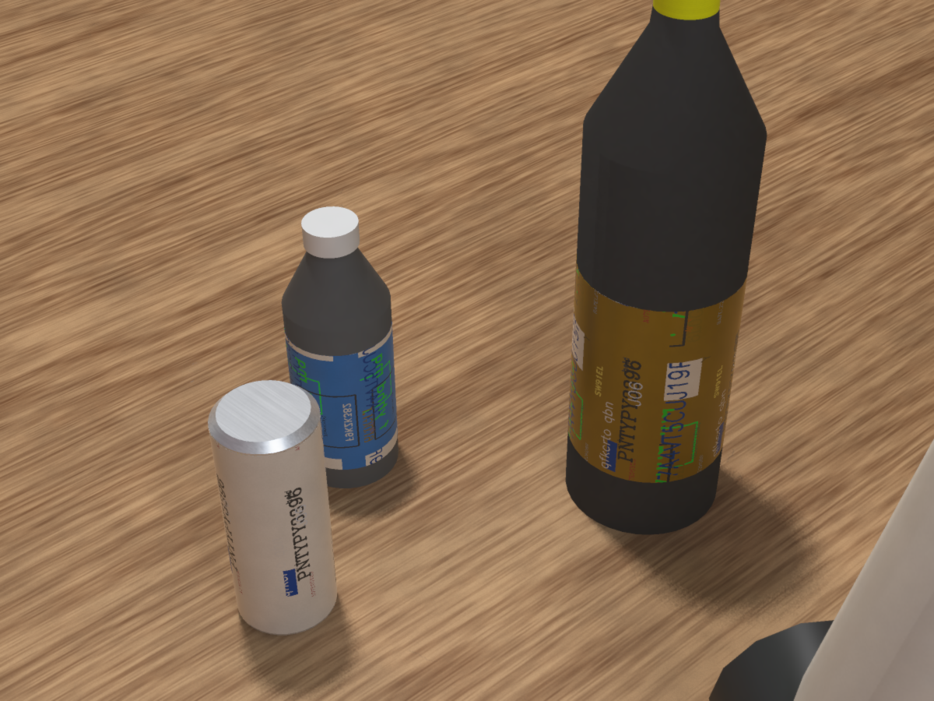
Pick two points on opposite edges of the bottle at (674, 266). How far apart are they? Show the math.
Physical span ≈ 8.6 cm
Opposite edges: (576, 262), (747, 270)
Span in the image = sqrt((747 - 576)^2 + (270 - 262)^2) = 171 px
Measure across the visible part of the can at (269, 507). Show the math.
Physical span ≈ 5.1 cm
Opposite edges: (222, 513), (327, 501)
Span in the image = sqrt((327 - 222)^2 + (513 - 501)^2) = 106 px
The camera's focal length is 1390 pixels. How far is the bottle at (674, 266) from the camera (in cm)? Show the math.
Distance from the camera = focal length * physical span / span in the image = 1390 * 8.6 / 171 = 69.9 cm
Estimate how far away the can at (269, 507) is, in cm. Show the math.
Distance from the camera = focal length * physical span / span in the image = 1390 * 5.1 / 106 = 66.9 cm
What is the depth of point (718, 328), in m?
0.699
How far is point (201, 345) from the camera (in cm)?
91.6
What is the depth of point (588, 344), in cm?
72.0
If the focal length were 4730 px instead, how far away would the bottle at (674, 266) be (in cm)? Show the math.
Distance from the camera = focal length * physical span / span in the image = 4730 * 8.6 / 171 = 237.9 cm
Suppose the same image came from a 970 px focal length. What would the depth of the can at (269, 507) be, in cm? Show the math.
Distance from the camera = focal length * physical span / span in the image = 970 * 5.1 / 106 = 46.7 cm
